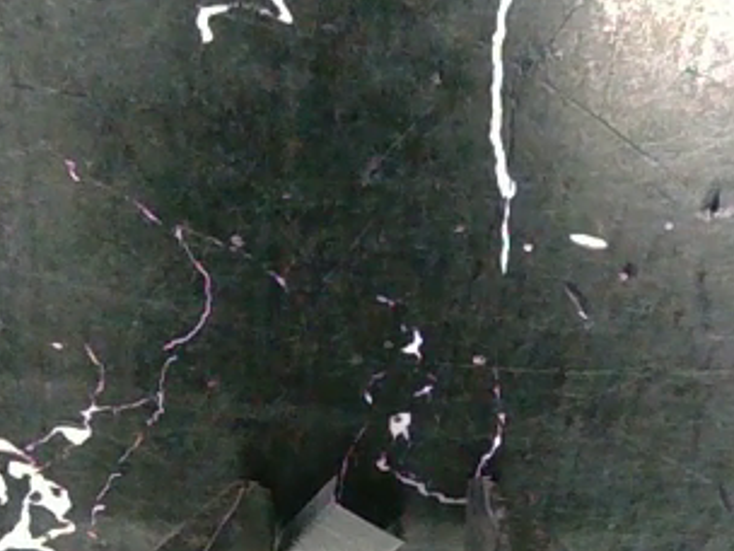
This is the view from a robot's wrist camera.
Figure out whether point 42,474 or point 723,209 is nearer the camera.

Point 723,209.

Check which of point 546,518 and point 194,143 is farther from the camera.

Point 546,518.

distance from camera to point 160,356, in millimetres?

Approx. 137 millimeters.

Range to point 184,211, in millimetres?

Approx. 126 millimeters.

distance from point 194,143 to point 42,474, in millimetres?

Approx. 57 millimeters.

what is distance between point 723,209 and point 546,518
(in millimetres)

Approx. 53 millimeters.

